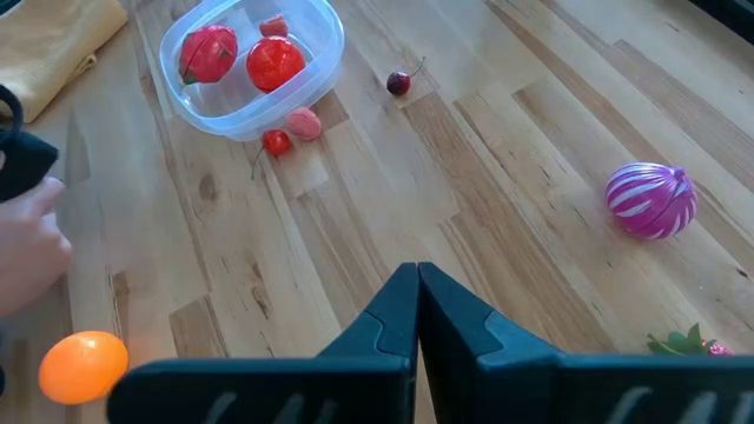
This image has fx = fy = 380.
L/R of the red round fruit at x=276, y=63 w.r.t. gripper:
Left
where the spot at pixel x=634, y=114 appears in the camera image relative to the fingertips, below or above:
Above
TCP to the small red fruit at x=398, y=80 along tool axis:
29.2 cm
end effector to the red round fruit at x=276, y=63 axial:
30.2 cm
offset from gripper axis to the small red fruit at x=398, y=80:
Right by 0.6 cm, up by 4.7 cm
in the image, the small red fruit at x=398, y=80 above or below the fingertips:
Above
